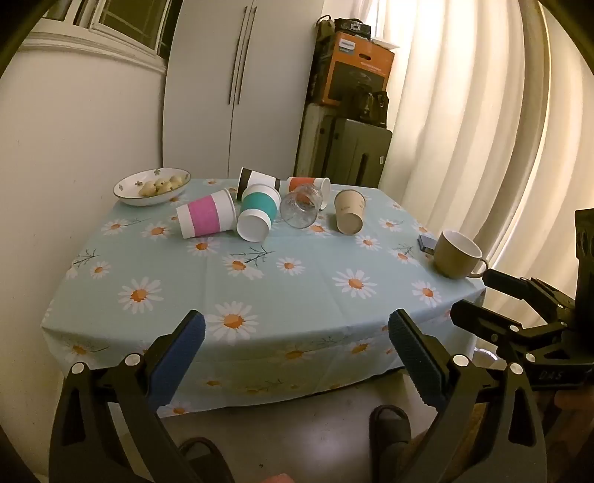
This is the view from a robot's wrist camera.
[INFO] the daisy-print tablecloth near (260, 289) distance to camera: 294 mm
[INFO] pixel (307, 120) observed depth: 1462 mm
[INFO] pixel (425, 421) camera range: 471 mm
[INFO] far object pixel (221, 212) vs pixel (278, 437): Pixel (278, 437)
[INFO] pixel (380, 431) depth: 428 mm
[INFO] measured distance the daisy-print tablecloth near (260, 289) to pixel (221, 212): 143 mm
